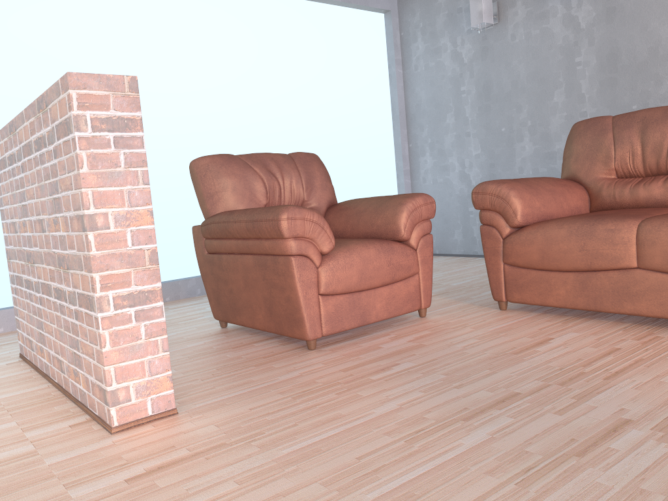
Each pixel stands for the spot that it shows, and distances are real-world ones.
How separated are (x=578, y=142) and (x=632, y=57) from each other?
45.7 inches

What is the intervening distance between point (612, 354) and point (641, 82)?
2.59 metres

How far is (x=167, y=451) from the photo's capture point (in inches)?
61.6

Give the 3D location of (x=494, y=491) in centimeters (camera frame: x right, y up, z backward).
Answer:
(34, -51, -121)

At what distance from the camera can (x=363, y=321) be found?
2.62 m

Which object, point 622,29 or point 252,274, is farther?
point 622,29

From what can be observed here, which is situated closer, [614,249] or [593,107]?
[614,249]

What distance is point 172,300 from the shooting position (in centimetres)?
416

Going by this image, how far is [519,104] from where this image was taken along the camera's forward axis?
15.1 feet

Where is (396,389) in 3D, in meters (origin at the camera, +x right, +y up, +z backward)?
(0.20, -0.45, -1.90)

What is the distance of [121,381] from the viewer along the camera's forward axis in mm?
1735

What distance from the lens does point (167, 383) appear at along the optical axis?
183cm

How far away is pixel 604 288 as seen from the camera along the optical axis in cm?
246

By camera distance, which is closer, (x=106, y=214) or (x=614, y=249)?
(x=106, y=214)

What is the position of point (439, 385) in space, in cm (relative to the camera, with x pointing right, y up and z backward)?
(35, -44, -190)

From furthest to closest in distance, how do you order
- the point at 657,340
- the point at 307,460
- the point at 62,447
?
the point at 657,340 > the point at 62,447 > the point at 307,460

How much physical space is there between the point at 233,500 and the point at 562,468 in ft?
2.40

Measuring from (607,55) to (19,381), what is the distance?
160 inches

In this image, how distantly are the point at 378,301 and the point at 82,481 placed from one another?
1534mm

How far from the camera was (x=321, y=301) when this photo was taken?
2.47 meters

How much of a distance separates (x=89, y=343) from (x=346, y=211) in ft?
5.35

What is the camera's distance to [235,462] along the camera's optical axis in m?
1.46

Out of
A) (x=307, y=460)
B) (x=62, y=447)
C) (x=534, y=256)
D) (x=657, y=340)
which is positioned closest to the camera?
(x=307, y=460)
